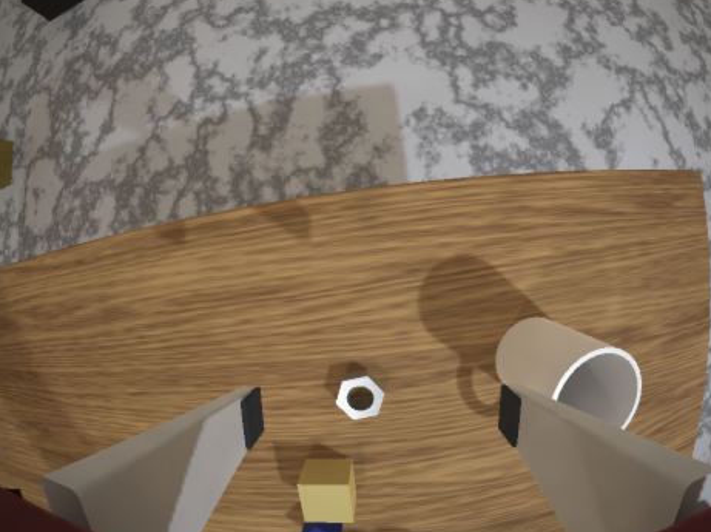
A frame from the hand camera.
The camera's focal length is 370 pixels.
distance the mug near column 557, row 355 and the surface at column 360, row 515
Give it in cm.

Roughly 23.0 cm.

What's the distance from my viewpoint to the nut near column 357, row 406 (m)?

Roughly 0.267 m.

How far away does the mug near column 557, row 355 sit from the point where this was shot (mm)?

Roughly 185 mm.

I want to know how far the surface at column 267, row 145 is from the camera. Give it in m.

Roughly 1.032 m.

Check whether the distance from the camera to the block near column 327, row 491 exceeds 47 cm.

No.

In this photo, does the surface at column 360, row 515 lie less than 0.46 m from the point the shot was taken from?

Yes.

